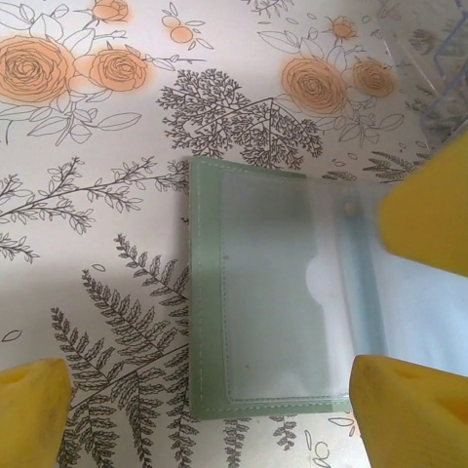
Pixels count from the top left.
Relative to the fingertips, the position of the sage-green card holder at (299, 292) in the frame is higher.
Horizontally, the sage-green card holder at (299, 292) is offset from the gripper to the right.
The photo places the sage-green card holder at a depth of 16.6 cm.
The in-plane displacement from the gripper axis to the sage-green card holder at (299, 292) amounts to 4.0 cm right and 2.3 cm down.
